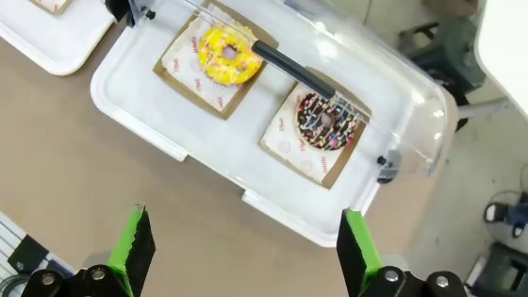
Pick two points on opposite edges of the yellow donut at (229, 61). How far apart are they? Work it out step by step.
Physical size ≈ 9.2 cm
Edge pixels: (204, 33), (249, 78)
Apparent size = √((249 − 204)² + (78 − 33)²) = 64 px
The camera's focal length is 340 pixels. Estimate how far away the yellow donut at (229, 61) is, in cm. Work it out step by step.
Distance from the camera = focal length × physical size ÷ apparent size = 340 × 9.2 ÷ 64 = 48.9 cm
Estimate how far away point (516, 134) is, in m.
1.488
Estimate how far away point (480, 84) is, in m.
1.128
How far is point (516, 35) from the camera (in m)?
0.628
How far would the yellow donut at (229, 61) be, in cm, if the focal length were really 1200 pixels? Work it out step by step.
Distance from the camera = focal length × physical size ÷ apparent size = 1200 × 9.2 ÷ 64 = 172.5 cm
